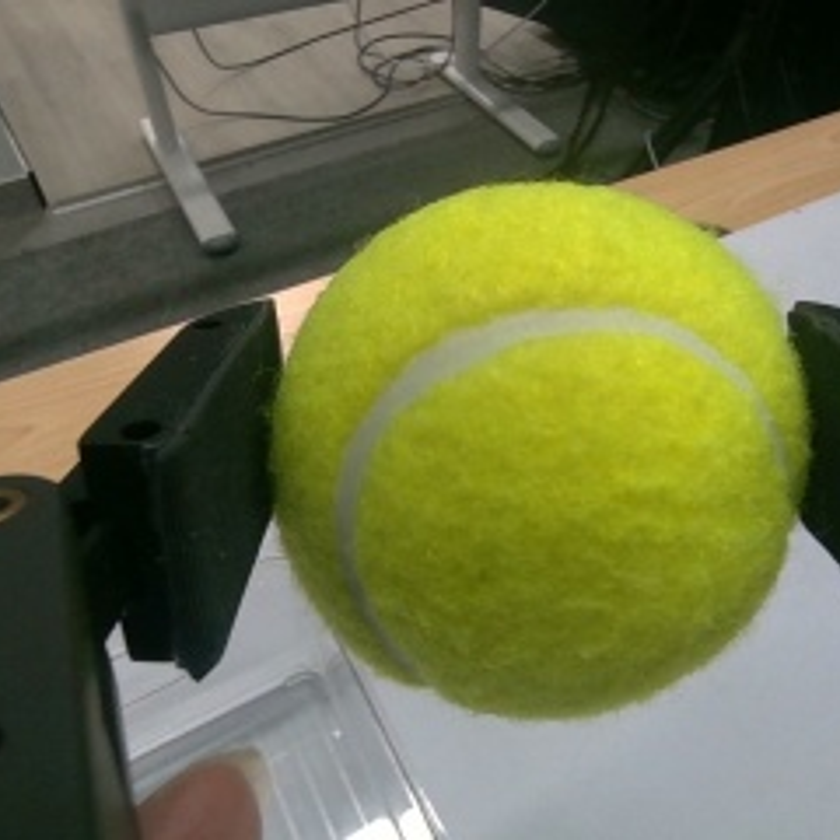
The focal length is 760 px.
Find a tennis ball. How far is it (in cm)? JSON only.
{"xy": [540, 411], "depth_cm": 7.9}
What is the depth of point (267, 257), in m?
1.56
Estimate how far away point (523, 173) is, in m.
1.83
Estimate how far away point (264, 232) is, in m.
1.61
